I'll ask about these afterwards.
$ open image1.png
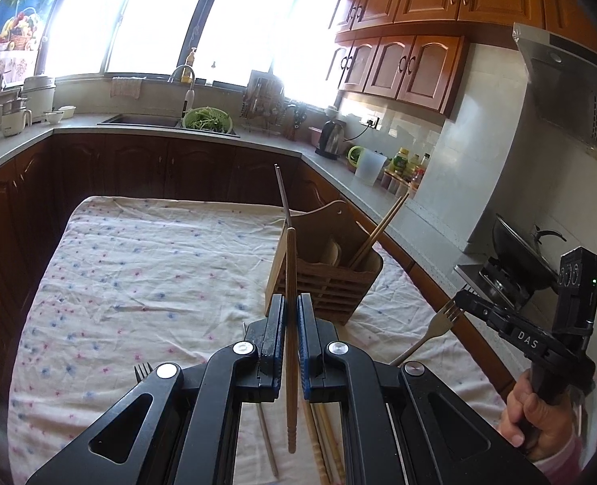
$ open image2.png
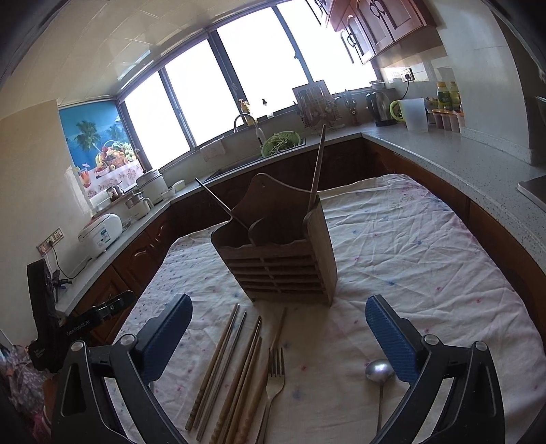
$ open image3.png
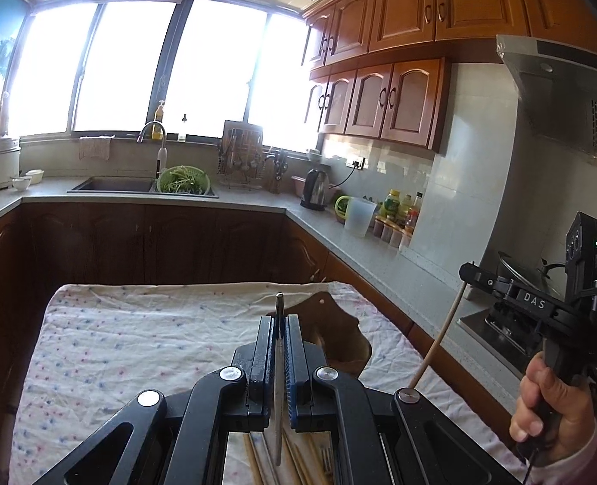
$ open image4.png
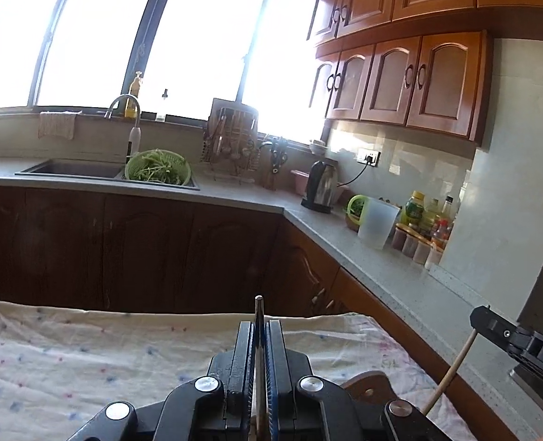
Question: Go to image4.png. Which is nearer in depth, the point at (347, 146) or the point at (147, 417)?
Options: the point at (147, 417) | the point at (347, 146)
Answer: the point at (147, 417)

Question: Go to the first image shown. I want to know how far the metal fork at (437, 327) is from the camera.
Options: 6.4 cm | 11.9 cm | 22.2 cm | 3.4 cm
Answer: 22.2 cm

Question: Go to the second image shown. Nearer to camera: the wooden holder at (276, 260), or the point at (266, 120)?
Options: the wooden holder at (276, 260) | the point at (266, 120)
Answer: the wooden holder at (276, 260)

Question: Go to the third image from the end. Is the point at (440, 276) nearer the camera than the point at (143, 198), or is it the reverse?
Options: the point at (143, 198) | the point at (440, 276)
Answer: the point at (440, 276)

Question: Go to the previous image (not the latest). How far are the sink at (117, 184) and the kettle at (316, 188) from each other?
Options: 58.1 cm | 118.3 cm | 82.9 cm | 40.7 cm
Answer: 118.3 cm

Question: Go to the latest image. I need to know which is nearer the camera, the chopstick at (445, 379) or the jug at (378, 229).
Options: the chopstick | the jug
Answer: the chopstick

